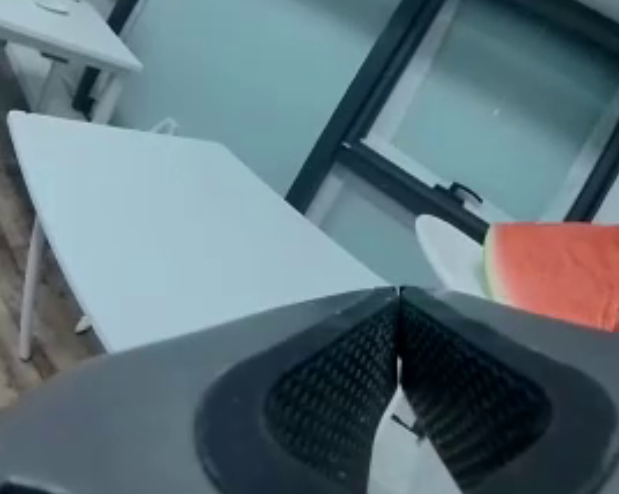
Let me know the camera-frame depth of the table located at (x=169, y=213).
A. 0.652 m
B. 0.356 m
A
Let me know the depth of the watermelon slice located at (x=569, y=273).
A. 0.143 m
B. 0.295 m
A
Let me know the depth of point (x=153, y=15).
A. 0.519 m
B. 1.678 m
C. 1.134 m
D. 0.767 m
B
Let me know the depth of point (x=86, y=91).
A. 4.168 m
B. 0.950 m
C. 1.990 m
C
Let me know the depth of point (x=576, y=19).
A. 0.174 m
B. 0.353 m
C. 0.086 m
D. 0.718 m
D
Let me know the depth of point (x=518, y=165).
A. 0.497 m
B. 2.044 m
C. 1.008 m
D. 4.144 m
C
